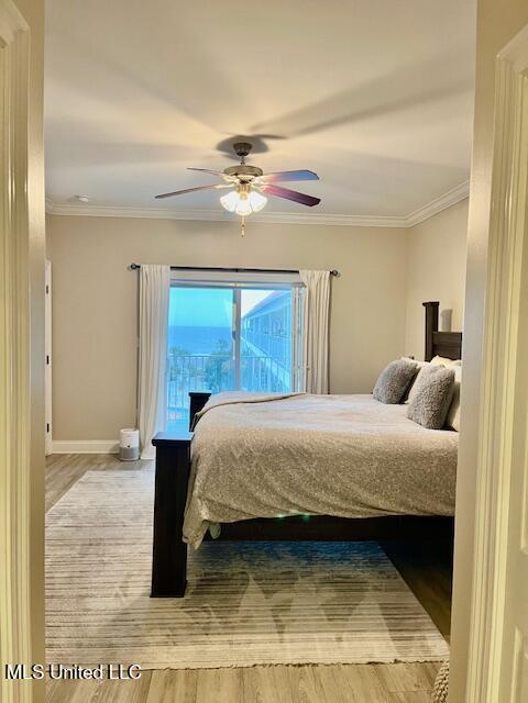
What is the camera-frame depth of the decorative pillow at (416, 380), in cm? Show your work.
Edge pixels: (425, 361), (404, 403)
Physical span across the line of sight ≈ 39.3 cm
Apparent span = √((425 − 404)² + (403 − 361)²) = 47 px
Focal length ≈ 470 px
Depth = focal length × physical span ÷ apparent span = 470 × 39.3 ÷ 47 = 393.0 cm
